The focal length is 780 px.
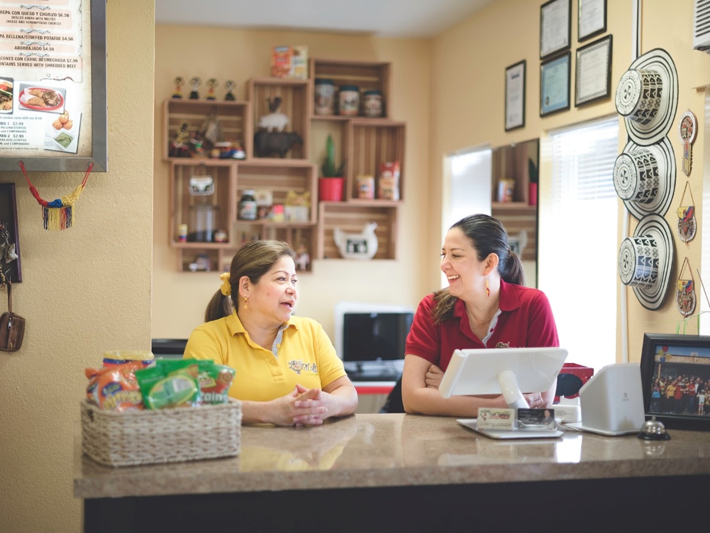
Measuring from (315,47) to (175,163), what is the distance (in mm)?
1233

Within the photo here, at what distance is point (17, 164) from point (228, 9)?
2923 millimetres

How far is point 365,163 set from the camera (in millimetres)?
5427

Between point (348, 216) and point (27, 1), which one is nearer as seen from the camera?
point (27, 1)

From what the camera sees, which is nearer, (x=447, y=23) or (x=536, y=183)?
(x=536, y=183)

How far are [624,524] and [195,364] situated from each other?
106 centimetres

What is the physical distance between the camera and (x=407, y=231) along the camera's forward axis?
216 inches

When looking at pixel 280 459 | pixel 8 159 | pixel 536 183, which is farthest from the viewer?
pixel 536 183

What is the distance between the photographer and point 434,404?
2.16 metres

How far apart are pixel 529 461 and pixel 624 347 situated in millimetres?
1755

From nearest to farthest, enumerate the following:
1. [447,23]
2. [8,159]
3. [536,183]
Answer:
[8,159] → [536,183] → [447,23]

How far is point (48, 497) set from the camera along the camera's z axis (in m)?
2.25

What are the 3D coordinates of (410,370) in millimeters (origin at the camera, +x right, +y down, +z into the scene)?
(166, 314, 2356)

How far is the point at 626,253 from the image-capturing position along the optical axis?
3128 mm

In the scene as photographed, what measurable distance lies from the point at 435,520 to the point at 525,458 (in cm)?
26

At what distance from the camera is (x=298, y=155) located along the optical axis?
5295 mm

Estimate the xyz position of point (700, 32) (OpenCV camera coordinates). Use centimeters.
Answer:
(116, -79, 265)

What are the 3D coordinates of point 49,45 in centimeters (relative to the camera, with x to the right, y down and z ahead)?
(-84, -61, 214)

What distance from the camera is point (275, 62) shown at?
199 inches

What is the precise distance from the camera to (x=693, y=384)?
203 cm

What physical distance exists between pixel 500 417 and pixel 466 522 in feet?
0.88

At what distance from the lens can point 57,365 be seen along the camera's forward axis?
7.42 feet
